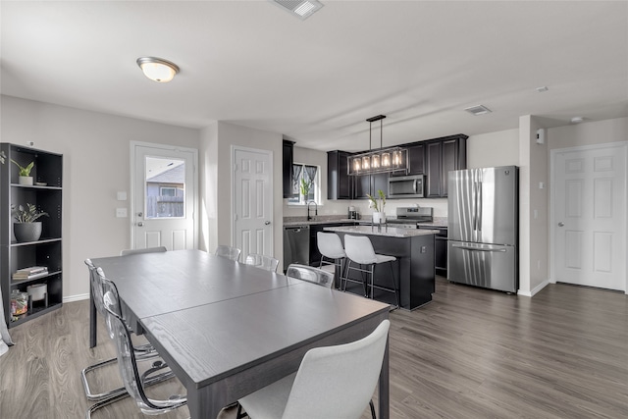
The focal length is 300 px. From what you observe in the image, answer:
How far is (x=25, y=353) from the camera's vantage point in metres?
2.50

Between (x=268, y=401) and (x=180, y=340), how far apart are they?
0.42 m

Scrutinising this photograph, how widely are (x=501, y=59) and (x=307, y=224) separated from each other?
160 inches

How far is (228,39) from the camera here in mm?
2301

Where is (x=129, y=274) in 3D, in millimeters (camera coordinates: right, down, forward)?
(-1278, 447, 2090)

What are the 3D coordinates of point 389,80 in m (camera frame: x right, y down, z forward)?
(0.75, -1.29, 3.03)

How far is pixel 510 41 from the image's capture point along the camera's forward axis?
2.32 meters

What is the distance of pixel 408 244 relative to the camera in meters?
3.56

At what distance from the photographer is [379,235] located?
152 inches

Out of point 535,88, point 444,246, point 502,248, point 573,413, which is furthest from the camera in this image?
point 444,246

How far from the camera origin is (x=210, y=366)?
0.91 meters

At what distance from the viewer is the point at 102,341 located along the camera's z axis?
107 inches

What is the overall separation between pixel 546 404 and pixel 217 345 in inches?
81.8

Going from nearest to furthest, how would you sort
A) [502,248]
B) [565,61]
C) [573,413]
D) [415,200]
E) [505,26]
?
[573,413]
[505,26]
[565,61]
[502,248]
[415,200]

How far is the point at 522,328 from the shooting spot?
3.03m

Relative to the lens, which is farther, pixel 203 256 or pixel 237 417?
pixel 203 256

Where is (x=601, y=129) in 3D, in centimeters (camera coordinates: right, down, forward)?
(421, -118, 443)

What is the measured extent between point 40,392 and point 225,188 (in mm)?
3049

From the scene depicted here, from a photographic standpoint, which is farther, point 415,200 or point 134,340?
point 415,200

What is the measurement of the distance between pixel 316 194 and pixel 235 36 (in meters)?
4.82

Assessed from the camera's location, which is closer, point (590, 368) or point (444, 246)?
point (590, 368)

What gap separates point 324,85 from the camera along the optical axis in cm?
319

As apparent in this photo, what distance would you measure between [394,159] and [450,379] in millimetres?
2609
